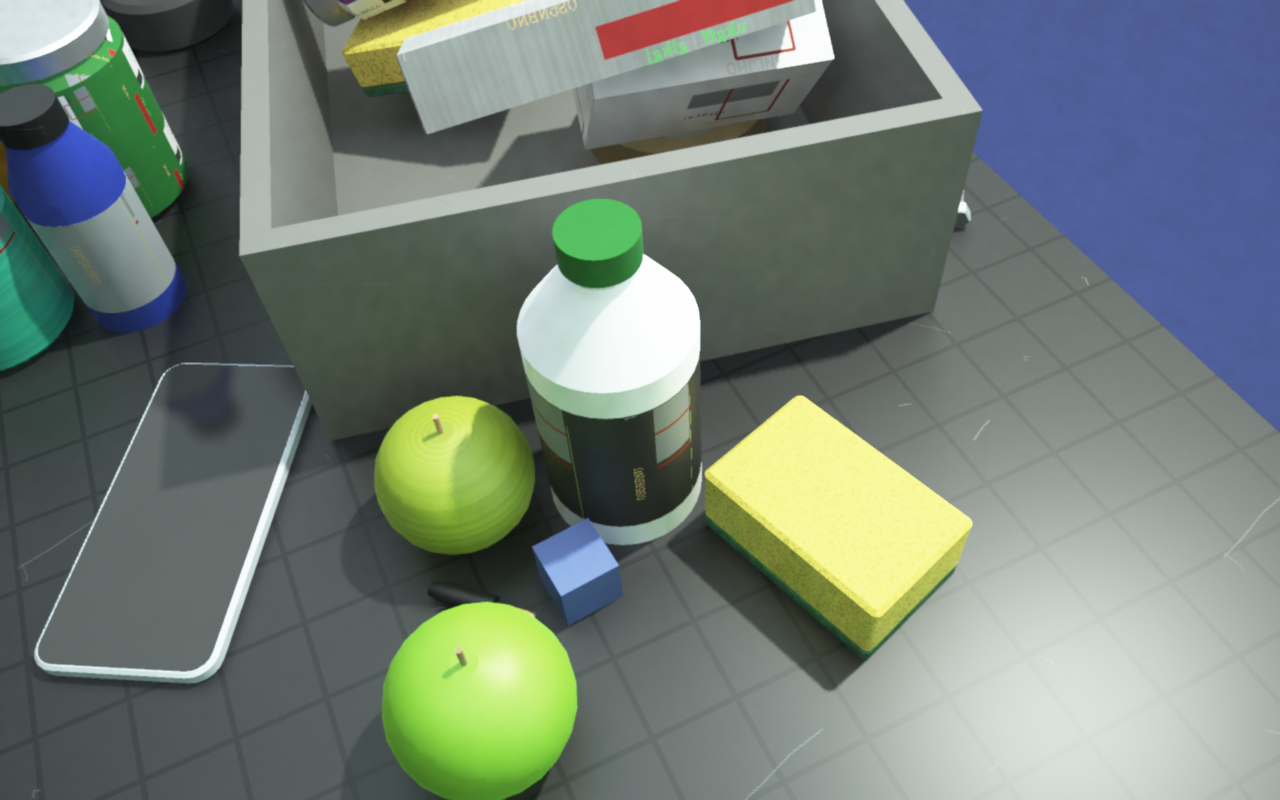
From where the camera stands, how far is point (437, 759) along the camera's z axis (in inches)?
13.51

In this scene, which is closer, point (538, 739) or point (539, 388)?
point (538, 739)

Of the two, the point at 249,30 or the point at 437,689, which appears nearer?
the point at 437,689

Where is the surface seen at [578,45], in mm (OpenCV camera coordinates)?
(-27, -157, 463)

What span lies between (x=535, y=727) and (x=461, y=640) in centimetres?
3.8

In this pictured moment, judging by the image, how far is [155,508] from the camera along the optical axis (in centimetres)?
46.2

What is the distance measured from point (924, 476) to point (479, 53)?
27.1cm

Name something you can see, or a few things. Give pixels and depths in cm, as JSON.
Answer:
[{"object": "bottle", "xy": [614, 378], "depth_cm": 36.3}, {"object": "cube", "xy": [578, 571], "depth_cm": 41.1}]

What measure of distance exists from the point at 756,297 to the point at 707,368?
0.045 metres

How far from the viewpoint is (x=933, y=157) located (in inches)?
17.30

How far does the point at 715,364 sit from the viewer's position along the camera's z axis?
0.506 m

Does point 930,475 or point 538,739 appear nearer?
point 538,739

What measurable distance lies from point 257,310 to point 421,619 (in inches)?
8.28

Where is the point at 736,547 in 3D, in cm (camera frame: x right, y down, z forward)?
(4.1, 6.2, 44.0)

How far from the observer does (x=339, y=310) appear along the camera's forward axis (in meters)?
0.429

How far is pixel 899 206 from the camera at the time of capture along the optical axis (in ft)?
1.500

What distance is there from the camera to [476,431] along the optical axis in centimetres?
41.5

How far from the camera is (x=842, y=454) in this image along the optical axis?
42.3 cm
